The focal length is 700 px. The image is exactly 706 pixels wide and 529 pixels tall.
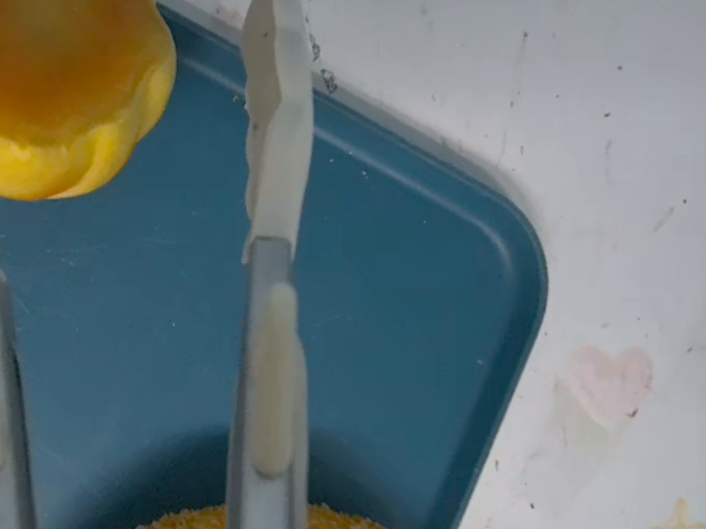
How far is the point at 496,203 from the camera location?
0.287 meters

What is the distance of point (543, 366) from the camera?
0.312m

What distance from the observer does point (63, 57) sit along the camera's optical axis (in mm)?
173

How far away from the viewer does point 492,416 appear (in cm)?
28.9

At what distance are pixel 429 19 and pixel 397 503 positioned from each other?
16.9cm

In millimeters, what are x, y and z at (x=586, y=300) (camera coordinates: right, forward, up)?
(85, 319, -15)

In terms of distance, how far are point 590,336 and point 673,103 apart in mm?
90

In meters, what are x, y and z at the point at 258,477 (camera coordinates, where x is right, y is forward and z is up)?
(-0.010, 0.077, -0.022)

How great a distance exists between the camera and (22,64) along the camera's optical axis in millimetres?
168

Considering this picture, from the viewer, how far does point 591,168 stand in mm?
318

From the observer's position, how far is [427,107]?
0.946 feet

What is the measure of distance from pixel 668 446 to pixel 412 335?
12.2 cm

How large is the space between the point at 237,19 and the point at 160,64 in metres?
0.074

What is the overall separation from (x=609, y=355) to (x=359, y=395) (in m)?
0.107

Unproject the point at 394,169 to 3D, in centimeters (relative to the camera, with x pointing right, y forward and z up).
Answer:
(1.2, 28.1, 3.1)

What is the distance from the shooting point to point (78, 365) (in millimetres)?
228

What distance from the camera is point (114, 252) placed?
23.5cm
